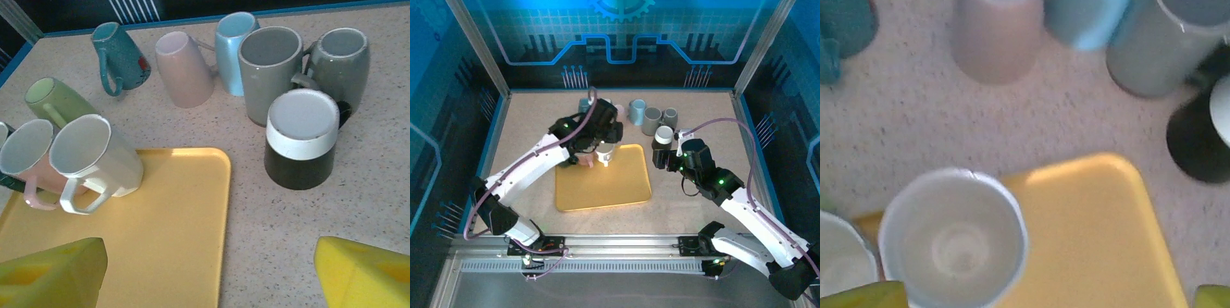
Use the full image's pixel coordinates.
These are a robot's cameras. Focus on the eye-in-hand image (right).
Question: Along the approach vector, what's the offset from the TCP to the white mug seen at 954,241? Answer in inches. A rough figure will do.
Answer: approx. 8 in

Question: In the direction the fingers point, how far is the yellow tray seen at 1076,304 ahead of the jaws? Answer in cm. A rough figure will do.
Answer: approx. 18 cm

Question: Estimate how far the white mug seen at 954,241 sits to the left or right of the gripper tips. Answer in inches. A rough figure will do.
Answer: 3 in to the left

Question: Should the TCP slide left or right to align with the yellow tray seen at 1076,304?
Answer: right

